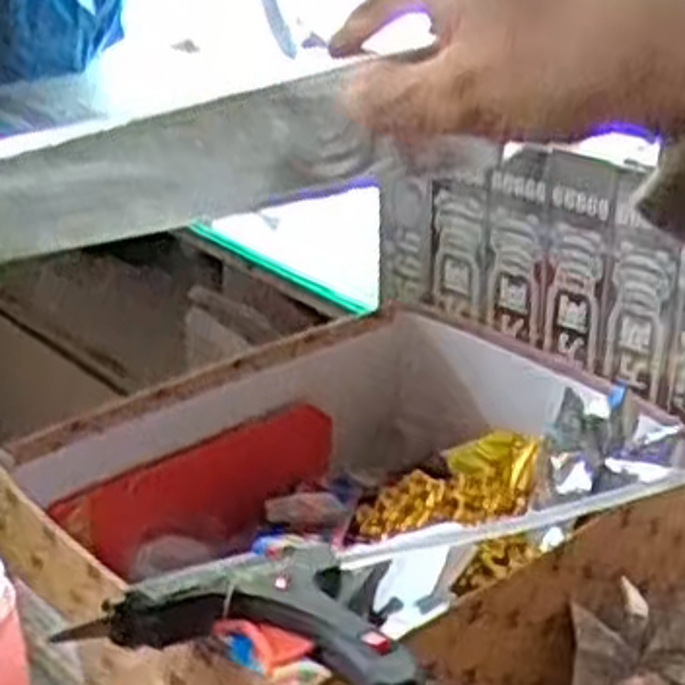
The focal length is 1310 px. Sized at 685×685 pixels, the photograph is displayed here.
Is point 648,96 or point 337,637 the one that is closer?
point 648,96

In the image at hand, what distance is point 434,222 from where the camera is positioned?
813 millimetres

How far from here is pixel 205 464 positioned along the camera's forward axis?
782mm

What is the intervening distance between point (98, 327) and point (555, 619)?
89.7 cm

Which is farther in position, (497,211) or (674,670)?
(497,211)

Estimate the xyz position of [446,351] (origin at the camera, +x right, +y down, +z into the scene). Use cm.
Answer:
(6.6, 0.6, 82.5)

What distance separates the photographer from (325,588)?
0.54m

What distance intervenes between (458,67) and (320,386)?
1.507 feet

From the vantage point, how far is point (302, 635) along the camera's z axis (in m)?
0.52

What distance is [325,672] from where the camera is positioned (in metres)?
0.51

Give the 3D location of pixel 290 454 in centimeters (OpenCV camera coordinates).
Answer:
(-3.1, 6.8, 79.6)

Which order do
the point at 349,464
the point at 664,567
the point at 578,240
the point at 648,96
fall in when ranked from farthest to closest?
the point at 349,464
the point at 578,240
the point at 664,567
the point at 648,96

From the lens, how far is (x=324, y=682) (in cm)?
51.5

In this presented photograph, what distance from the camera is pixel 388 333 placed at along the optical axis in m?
0.83

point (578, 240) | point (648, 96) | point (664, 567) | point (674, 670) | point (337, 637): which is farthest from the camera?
point (578, 240)

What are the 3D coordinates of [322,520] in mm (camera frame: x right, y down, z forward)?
(-12, 101, 739)

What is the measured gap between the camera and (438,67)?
391mm

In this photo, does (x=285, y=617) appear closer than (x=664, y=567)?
Yes

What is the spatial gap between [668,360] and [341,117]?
381 millimetres

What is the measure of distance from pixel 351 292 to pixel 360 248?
0.08 meters

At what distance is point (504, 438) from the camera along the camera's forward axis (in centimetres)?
76.4

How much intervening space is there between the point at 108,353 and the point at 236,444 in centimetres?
70.1

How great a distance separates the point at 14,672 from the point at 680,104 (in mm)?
337
